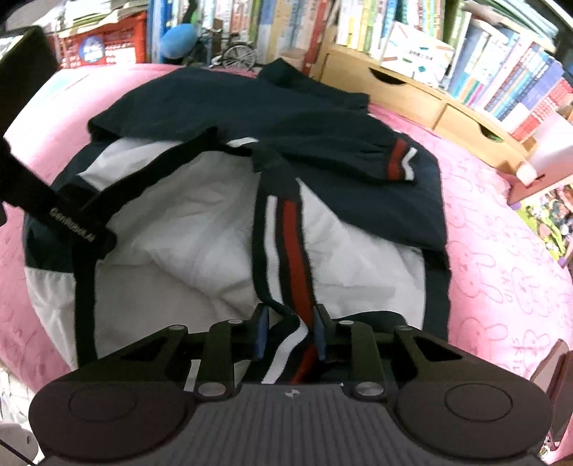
Operator: The spot at pixel x=346, y=155 or the spot at pixel x=468, y=328, which one's closer?
Robot: the spot at pixel x=468, y=328
Operator: Distance between the spot at pixel x=148, y=261 and the spot at pixel x=502, y=365 please
Answer in meters. Roughly is fine.
Robot: 0.36 m
Operator: Need the farther of the spot at pixel x=456, y=313 and the spot at pixel x=110, y=51 from the camera.
Robot: the spot at pixel x=110, y=51
Operator: Need depth of the spot at pixel x=477, y=288 from the camera. Answer in meters. Roughly is fine.
Robot: 0.25 m
Operator: Need depth of the spot at pixel x=148, y=261 from the camera. Answer in meters. Roughly is fine.
Robot: 0.18 m
Operator: Give the depth of the spot at pixel x=502, y=365 relative to the camera. Answer in meters. Roughly is fine.
Robot: 0.21 m
Operator: I want to know how far the spot at pixel x=110, y=51 is from the spot at pixel x=456, y=313. Answer in meters. Roughly is fine.
Robot: 0.78 m
